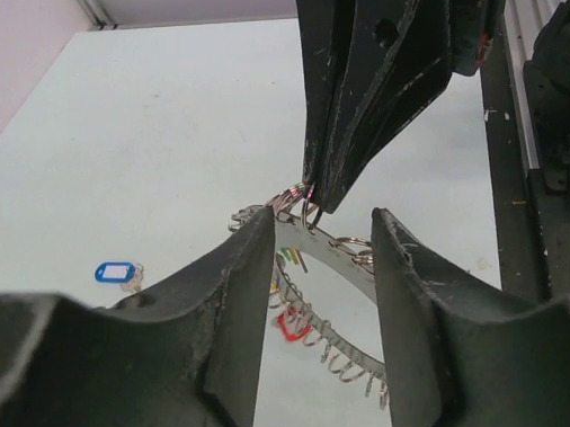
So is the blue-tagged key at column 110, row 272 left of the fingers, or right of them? Left for the blue-tagged key at column 110, row 272.
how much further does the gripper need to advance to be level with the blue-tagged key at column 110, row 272 Roughly 5.4 inches ahead of the tips.
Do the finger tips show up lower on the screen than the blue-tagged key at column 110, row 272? No.
